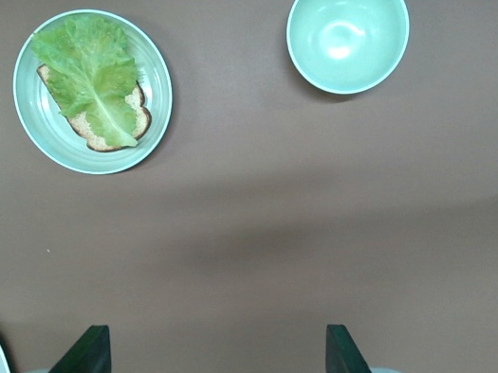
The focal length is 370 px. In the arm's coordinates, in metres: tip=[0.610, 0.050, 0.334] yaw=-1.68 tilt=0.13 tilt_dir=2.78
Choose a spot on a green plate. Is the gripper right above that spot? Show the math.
Green plate: pixel (47, 128)
Where the gripper would land: (242, 186)
Offset right in the image: about -0.250 m
Offset up in the image: about 0.082 m
Image right, in the arm's axes = (cos(yaw), sin(yaw)) = (cos(-1.68), sin(-1.68)) = (-0.109, -0.994)
Image up, in the arm's axes = (-sin(yaw), cos(yaw)) = (0.994, -0.109)
Move = offset right * image right + offset up * image up = -0.250 * (-0.109, -0.994) + 0.082 * (0.994, -0.109) = (0.109, 0.240) m
Goal = tip + move = (0.610, 0.050) + (0.109, 0.240) = (0.719, 0.290) m
Length of the move = sqrt(0.109^2 + 0.240^2) = 0.264 m
Lined up (within 0.02 m)? 0.264 >= 0.02, so no
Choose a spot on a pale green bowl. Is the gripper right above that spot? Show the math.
Pale green bowl: pixel (347, 33)
Where the gripper would land: (242, 186)
Offset right in the image: about 0.131 m
Offset up in the image: about 0.189 m
Image right, in the arm's axes = (cos(yaw), sin(yaw)) = (cos(-1.68), sin(-1.68)) = (-0.109, -0.994)
Image up, in the arm's axes = (-sin(yaw), cos(yaw)) = (0.994, -0.109)
Move = offset right * image right + offset up * image up = 0.131 * (-0.109, -0.994) + 0.189 * (0.994, -0.109) = (0.174, -0.151) m
Goal = tip + move = (0.610, 0.050) + (0.174, -0.151) = (0.784, -0.101) m
Length of the move = sqrt(0.174^2 + (-0.151)^2) = 0.230 m
Lined up (within 0.02 m)? 0.230 >= 0.02, so no
